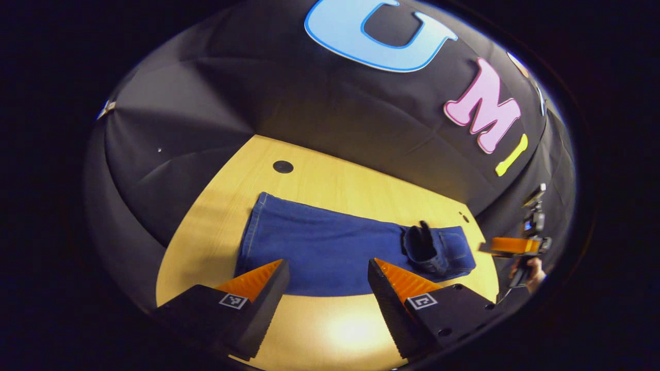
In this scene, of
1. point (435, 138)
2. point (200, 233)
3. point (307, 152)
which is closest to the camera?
point (200, 233)

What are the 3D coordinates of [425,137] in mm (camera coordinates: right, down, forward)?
(277, -168, 403)

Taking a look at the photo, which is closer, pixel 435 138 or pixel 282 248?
pixel 282 248

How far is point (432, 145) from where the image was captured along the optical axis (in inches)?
16.57

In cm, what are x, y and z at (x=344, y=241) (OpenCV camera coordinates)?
(3.0, 12.7, 32.7)

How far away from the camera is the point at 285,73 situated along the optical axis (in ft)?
0.898

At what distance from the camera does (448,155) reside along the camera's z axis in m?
0.445

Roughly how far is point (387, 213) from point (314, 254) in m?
0.250

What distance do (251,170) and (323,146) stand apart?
9.31 inches

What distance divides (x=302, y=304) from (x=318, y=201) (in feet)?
0.850

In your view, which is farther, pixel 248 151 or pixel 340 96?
pixel 248 151

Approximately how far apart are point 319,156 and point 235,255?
1.332 ft

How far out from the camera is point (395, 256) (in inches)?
13.18

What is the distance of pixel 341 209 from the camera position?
392mm

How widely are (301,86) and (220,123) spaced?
0.272 m

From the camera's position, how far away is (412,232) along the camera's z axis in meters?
0.372

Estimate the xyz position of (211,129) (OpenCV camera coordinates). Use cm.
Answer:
(-35.4, -20.1, 36.8)

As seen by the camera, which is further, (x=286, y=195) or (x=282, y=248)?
(x=286, y=195)

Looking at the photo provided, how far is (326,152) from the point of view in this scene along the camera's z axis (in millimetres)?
523

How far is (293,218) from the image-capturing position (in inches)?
13.02

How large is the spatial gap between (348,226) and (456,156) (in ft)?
1.515

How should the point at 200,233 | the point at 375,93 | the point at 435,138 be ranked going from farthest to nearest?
the point at 435,138
the point at 375,93
the point at 200,233

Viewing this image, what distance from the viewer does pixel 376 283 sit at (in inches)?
4.40
